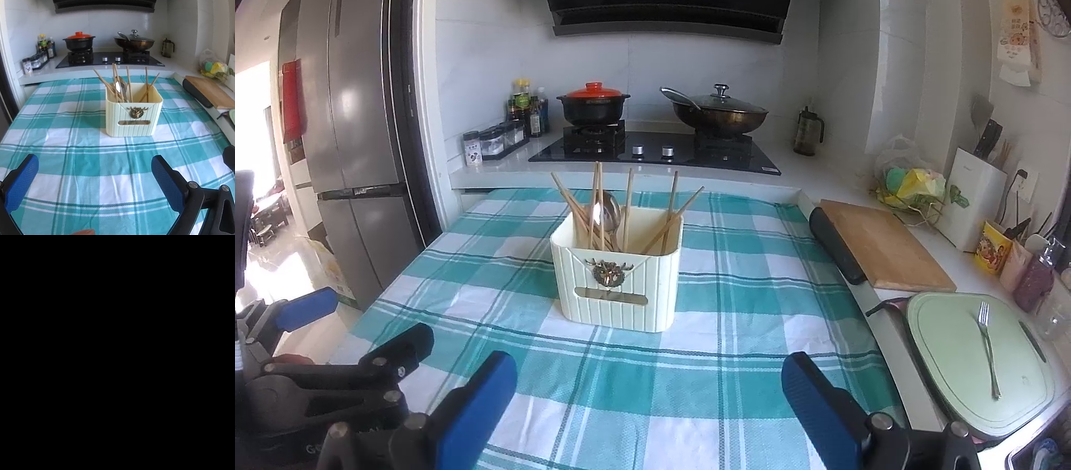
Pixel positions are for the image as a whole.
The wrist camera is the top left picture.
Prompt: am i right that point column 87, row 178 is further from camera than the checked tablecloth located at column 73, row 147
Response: no

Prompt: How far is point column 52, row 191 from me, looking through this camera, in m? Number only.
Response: 0.257

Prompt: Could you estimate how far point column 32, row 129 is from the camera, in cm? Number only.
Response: 41.0

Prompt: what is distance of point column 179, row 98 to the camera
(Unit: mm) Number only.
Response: 630

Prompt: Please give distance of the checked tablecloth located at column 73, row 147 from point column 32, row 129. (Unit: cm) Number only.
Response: 18.5

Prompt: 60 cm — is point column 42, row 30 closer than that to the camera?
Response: no

